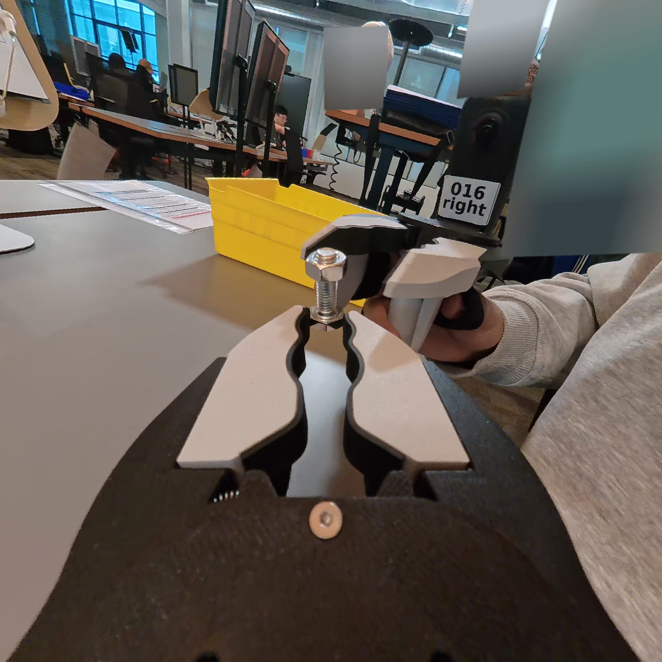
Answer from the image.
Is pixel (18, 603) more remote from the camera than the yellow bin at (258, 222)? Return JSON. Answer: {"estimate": false}
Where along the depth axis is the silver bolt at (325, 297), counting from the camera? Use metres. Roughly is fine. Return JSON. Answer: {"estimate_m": 0.13}
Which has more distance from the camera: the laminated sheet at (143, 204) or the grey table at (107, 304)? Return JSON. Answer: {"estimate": "laminated sheet"}
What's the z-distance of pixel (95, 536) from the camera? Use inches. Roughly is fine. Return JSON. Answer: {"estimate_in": 2}
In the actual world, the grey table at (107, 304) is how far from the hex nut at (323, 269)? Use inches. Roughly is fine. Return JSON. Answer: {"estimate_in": 10}
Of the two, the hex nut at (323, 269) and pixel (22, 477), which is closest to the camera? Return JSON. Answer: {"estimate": "hex nut at (323, 269)"}
